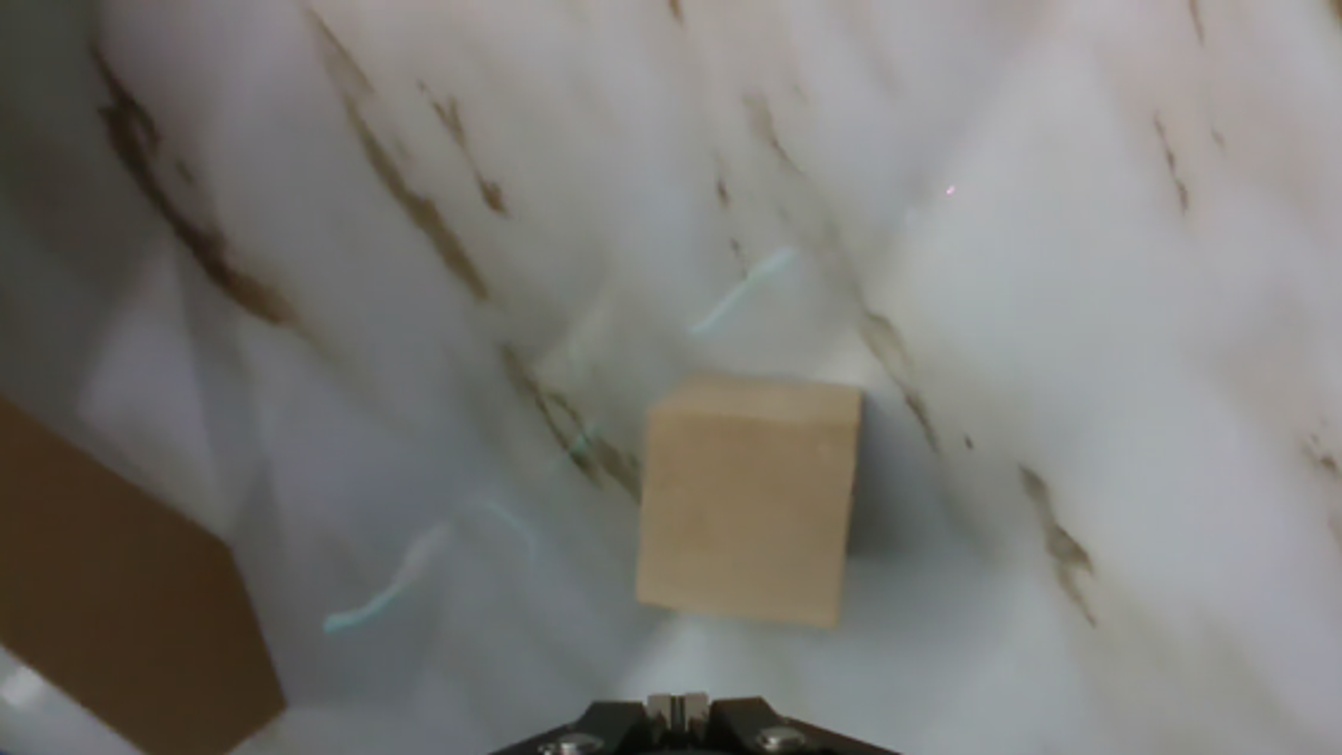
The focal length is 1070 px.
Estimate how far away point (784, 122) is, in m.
0.33
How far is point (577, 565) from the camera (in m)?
0.38
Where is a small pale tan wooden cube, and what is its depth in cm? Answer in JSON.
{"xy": [750, 437], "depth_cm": 29.6}
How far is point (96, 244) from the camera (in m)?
0.38
